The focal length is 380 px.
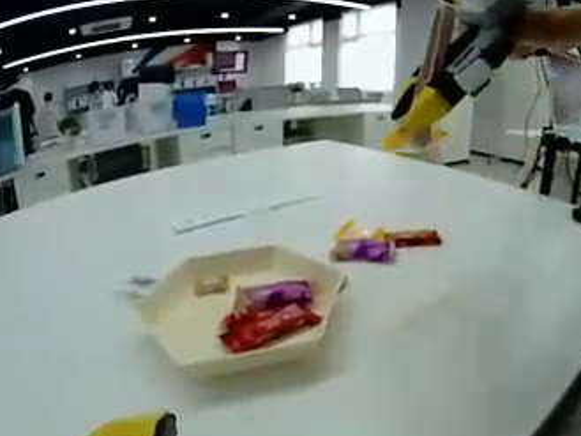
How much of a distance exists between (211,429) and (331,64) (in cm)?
626.0

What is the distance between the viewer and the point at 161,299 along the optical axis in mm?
380

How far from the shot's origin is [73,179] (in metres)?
2.238

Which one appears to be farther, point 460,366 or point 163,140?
point 163,140

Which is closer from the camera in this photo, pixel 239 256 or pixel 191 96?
pixel 239 256

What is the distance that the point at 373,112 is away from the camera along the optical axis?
3224 millimetres

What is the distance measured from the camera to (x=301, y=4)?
18.412 feet

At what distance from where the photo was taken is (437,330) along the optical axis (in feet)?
1.064

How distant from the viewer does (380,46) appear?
5287mm

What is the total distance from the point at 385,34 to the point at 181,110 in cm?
401.3

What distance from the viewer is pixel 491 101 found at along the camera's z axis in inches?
172.97

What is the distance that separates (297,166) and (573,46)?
81.7 cm

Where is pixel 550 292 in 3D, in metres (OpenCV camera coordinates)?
(0.303, 0.084, 0.357)

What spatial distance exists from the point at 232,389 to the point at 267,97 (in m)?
4.101

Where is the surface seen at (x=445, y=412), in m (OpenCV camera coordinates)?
(0.109, 0.143, 0.229)

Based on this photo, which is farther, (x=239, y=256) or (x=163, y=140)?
(x=163, y=140)

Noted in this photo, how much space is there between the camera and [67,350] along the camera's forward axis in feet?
1.096
